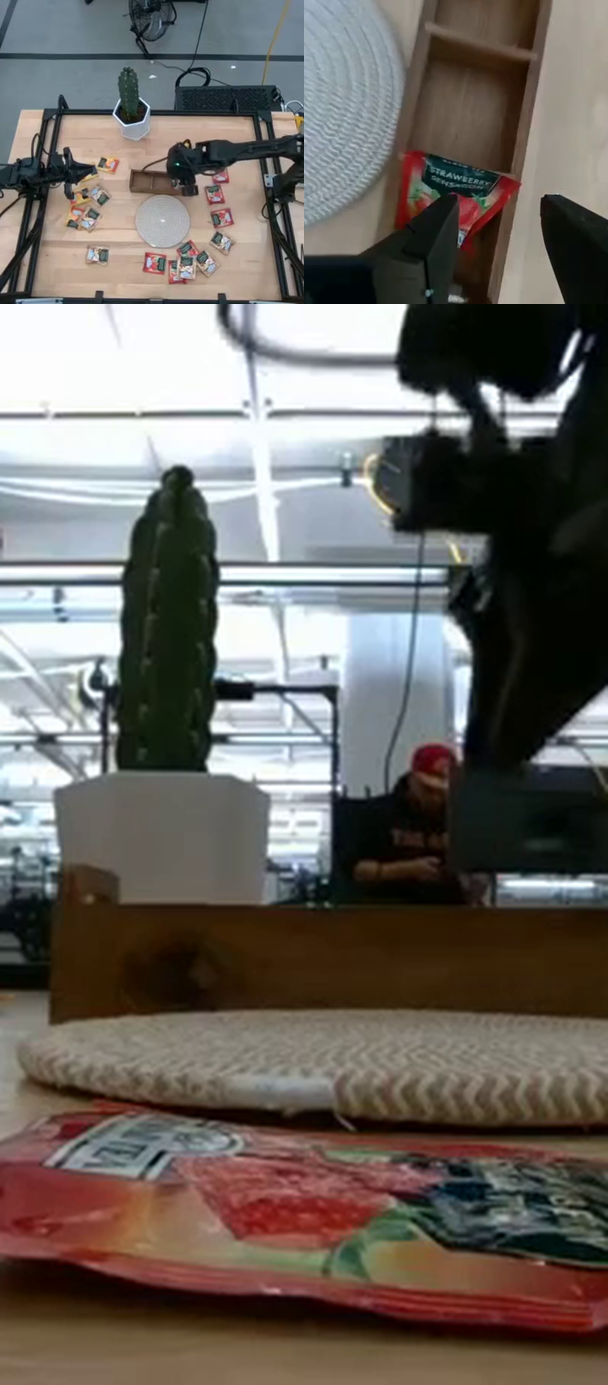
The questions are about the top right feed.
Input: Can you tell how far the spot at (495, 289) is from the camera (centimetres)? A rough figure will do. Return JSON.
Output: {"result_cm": 16}
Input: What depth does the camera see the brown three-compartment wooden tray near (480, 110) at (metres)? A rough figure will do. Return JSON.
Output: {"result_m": 0.20}
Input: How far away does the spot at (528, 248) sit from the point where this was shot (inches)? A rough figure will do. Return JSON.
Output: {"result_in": 8}
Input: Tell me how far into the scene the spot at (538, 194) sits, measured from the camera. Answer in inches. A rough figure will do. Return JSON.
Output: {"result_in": 8}
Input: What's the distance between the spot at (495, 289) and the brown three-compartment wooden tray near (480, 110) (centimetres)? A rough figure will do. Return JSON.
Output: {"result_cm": 12}
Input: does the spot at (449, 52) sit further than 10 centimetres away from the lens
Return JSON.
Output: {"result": true}
